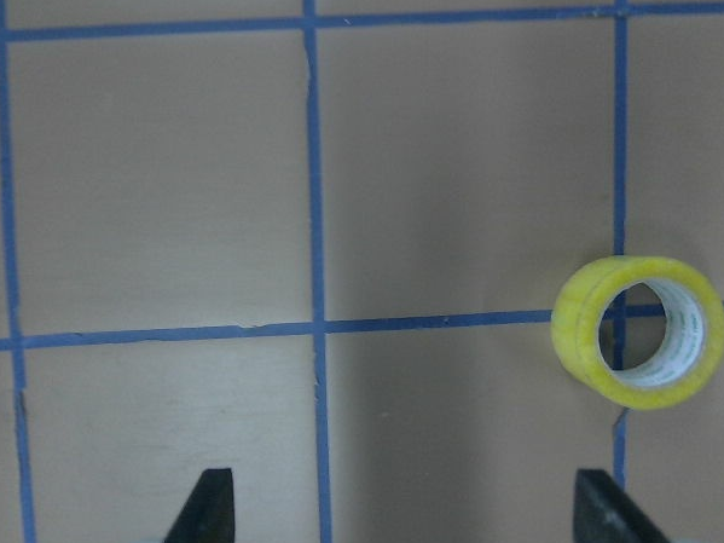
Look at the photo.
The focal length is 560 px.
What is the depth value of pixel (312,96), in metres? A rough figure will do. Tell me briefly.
0.40 m.
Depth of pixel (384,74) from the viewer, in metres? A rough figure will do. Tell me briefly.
Its depth is about 0.40 m.
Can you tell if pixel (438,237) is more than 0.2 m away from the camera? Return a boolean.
true
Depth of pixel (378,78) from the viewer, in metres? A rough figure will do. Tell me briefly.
0.40 m from the camera.
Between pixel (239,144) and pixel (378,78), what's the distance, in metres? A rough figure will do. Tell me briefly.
Around 0.11 m.
